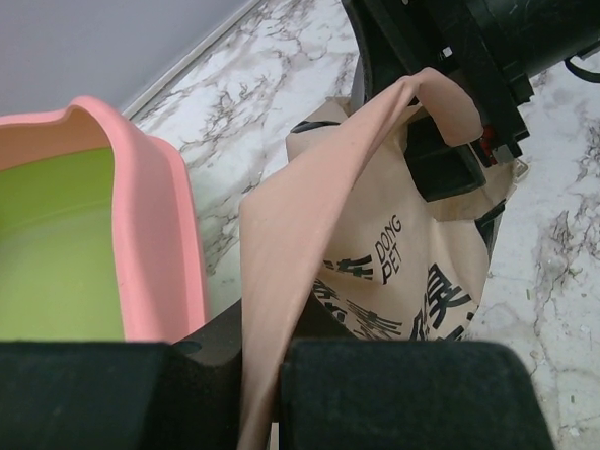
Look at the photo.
- Which lies at the greater depth: pixel x=115, y=439 or pixel x=99, y=137?
(A) pixel x=99, y=137
(B) pixel x=115, y=439
- (A)
- Pixel x=291, y=58 vs pixel x=243, y=430: is the first one nearer the camera?
(A) Yes
(B) No
- (B)
- how far pixel x=228, y=297 from pixel x=99, y=137
(A) 0.117 metres
(B) 0.188 metres
- (B)
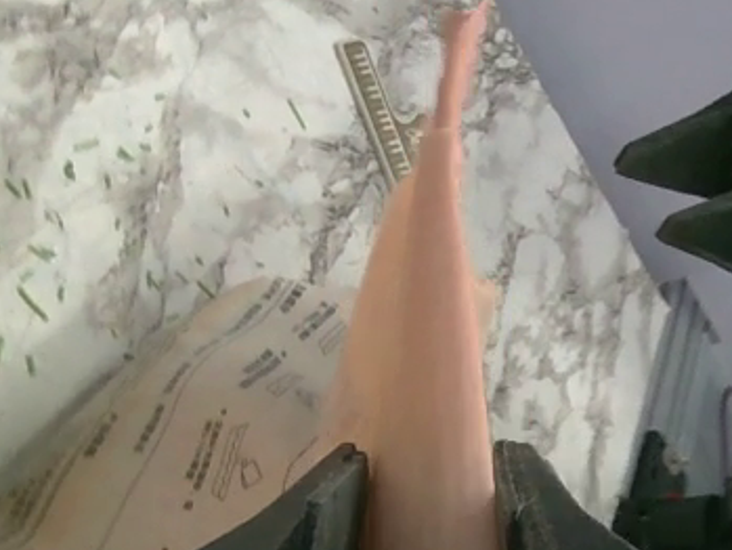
- Which lies at the greater depth: pixel x=577, y=219 or pixel x=53, y=80?
(A) pixel x=53, y=80
(B) pixel x=577, y=219
- (B)
- Pixel x=491, y=269 vs pixel x=82, y=374: is the first one nearer the camera?
(A) Yes
(B) No
- (B)
- how far pixel x=695, y=150 from pixel x=219, y=45
(A) 0.413 metres
(B) 0.248 metres
- (B)
